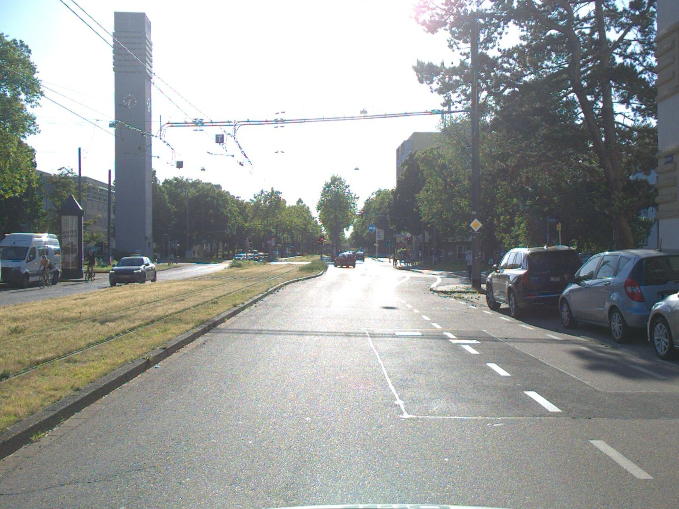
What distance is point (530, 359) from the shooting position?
394 inches

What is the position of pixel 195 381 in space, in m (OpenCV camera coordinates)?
(-1.70, 1.43, 8.16)

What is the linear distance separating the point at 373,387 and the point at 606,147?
2481 centimetres

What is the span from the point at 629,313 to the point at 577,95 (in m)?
19.3

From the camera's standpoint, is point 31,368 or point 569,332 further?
point 569,332

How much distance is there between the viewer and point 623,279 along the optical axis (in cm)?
1203

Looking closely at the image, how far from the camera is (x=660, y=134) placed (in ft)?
62.1

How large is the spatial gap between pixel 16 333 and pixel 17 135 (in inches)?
1831

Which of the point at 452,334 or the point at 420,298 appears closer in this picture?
the point at 452,334

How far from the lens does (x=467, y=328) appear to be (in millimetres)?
14513

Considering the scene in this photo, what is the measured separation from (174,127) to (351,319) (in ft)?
56.3

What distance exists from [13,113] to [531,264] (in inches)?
1935

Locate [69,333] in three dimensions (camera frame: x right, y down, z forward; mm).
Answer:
(-4449, 1238, 11452)

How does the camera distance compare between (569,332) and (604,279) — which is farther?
(569,332)

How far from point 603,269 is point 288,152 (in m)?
18.9

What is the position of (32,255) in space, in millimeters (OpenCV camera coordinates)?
(-16966, 68, 38439)

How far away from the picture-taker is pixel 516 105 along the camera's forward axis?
29621 mm

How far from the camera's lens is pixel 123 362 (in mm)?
8714

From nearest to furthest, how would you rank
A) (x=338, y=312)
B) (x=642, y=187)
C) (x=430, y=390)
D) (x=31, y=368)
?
(x=430, y=390) < (x=31, y=368) < (x=338, y=312) < (x=642, y=187)

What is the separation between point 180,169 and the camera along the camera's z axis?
109ft

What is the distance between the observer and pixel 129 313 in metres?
15.2

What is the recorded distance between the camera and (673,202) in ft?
60.0

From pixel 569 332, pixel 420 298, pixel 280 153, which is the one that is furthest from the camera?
pixel 280 153
